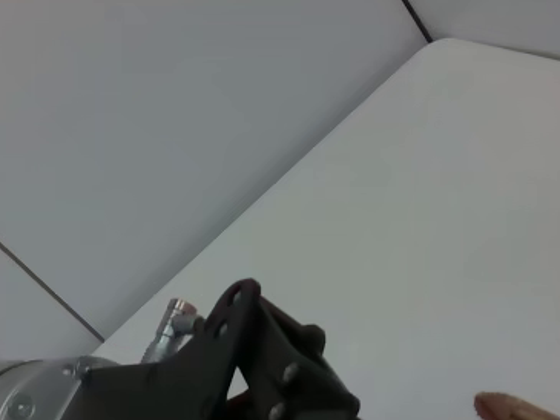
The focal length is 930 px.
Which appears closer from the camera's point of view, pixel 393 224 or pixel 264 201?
pixel 393 224

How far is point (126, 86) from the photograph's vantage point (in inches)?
30.47

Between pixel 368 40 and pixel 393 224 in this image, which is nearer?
pixel 393 224

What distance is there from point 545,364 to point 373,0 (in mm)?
427

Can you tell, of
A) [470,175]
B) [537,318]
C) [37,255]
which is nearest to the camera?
[537,318]

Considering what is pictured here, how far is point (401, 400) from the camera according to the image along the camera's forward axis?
1.804 feet

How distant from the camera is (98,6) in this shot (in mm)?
747

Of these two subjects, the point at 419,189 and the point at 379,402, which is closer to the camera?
the point at 379,402

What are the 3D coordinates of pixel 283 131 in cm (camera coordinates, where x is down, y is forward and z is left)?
(-7.1, 84.0, -0.3)

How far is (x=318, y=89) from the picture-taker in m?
0.843

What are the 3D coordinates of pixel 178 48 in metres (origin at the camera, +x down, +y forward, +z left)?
(-0.136, 0.784, 0.085)

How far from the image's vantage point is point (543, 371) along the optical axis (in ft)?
1.664

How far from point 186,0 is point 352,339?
1.084 feet

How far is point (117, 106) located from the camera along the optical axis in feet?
2.544

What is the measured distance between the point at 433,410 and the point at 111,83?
1.293ft

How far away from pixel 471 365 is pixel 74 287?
39.3cm

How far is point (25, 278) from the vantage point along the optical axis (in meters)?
0.785

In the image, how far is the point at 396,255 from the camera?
2.135 feet

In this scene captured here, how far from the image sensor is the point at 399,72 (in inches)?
32.89

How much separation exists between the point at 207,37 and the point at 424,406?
0.391 meters

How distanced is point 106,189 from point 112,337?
129mm

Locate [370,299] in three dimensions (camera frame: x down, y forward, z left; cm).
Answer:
(6.1, 63.2, -6.1)

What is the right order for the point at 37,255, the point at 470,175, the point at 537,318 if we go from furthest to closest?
the point at 37,255 → the point at 470,175 → the point at 537,318
